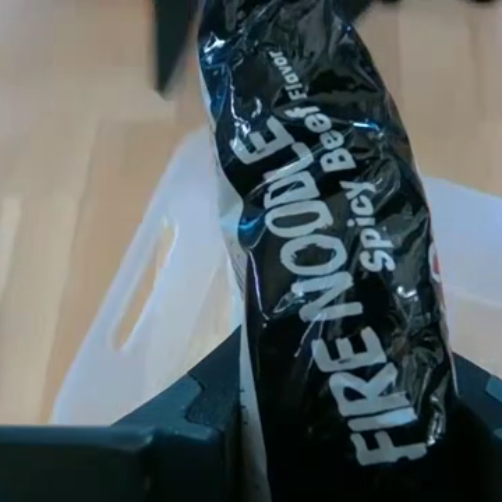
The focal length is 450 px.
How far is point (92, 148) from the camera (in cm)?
26.8
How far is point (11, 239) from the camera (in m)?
0.248
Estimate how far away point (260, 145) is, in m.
0.075
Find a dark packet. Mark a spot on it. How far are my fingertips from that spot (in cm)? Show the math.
Where the fingertips would meet: at (321, 334), depth ~ 11.0 cm
Dark packet: at (324, 207), depth ~ 6.9 cm
Forward = object depth - fingertip depth = 6.9 - 11.0 = -4.1 cm
Right of the fingertips ~ -0.3 cm
Down from the fingertips ~ -2.6 cm
Distance = sqrt(forward**2 + right**2 + down**2) = sqrt((-4.1)**2 + (-0.3)**2 + (-2.6)**2) = 4.9 cm
